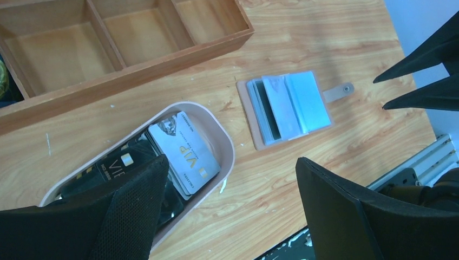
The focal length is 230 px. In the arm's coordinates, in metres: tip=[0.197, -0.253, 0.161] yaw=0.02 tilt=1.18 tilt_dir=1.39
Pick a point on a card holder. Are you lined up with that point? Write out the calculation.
Card holder: pixel (284, 100)
Going straight down, the gripper lands at: (186, 174)
Error right in the image ≈ 0.143 m
Error up in the image ≈ 0.118 m
Image right, in the arm's axes = (cos(yaw), sin(yaw)) = (cos(0.02), sin(0.02)) = (1.000, 0.020)
Image up, in the arm's axes = (-sin(yaw), cos(yaw)) = (-0.020, 1.000)
Move = error right × image right + error up × image up = 0.143 × (1.000, 0.020) + 0.118 × (-0.020, 1.000) = (0.141, 0.121) m
New position = tip + move = (0.197, -0.253) + (0.141, 0.121) = (0.338, -0.132) m
Distance to move = √(0.141² + 0.121²) = 0.186 m
Lined up (within 0.02 m)? 0.186 ≥ 0.02, so no
